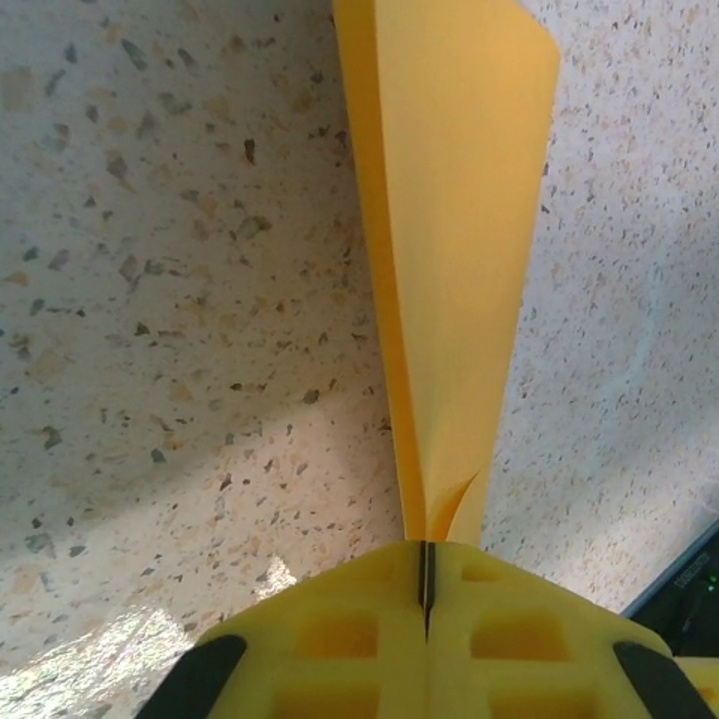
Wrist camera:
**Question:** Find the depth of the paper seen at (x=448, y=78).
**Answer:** Looking through the camera, the paper is about 0.106 meters away.

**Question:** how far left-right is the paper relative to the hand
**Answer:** Laterally, the paper lies away from the gripper tips by 0.003 meters to the right.

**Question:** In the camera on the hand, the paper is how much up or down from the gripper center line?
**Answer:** In the tool frame, the up-or-down offset from the tool line to the paper is 0.070 meters up.

